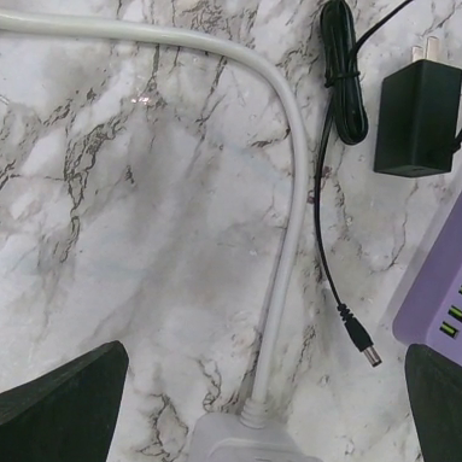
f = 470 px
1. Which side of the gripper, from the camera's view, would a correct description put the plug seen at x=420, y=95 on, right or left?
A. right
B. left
A
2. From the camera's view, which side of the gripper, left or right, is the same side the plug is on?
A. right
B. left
A
